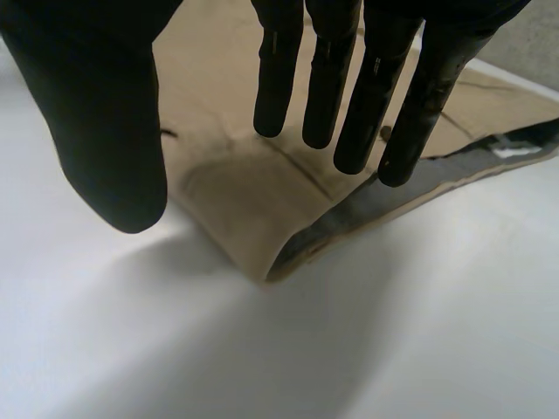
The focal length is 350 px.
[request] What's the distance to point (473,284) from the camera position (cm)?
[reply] 16.5 centimetres or so.
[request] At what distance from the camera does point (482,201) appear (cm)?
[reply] That's 21.4 centimetres.
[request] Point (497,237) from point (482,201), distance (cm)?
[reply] 3.1 centimetres or so.
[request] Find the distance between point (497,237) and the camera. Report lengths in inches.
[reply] Around 7.6 inches.
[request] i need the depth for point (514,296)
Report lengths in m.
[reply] Around 0.163 metres.
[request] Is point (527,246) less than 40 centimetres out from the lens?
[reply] Yes
